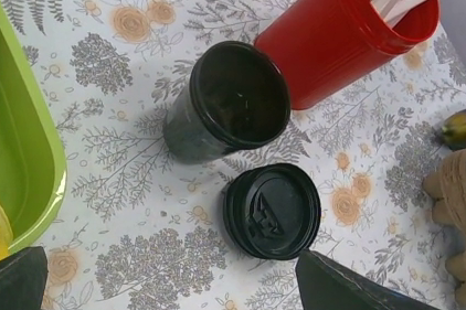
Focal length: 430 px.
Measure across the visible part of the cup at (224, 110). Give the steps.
Actual span ≈ 8.1 cm
Edges: (208, 49), (236, 150)
Span in pixels = √((236 − 208)² + (150 − 49)²) = 105 px
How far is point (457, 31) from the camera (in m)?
0.69
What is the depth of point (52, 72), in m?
0.39
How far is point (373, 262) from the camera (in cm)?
51.0
